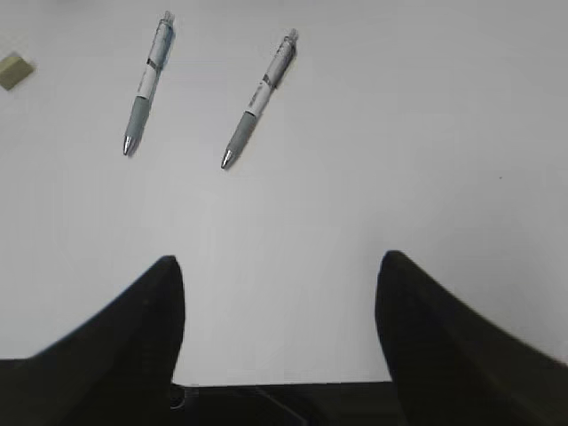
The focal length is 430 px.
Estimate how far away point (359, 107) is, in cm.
38.3
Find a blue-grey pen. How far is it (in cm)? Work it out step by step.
Location: (285, 55)
Edge pixels: (223, 169), (297, 32)
Size in pixels = √((297 − 223)² + (169 − 32)²) = 156 px
Actual size ≈ 14.8 cm
Distance from the camera = focal length × actual size / size in pixels = 430 × 14.8 / 156 = 40.8 cm
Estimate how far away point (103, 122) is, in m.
0.40
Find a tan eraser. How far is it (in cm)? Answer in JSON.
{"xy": [14, 68], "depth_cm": 40.9}
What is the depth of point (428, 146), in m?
0.37
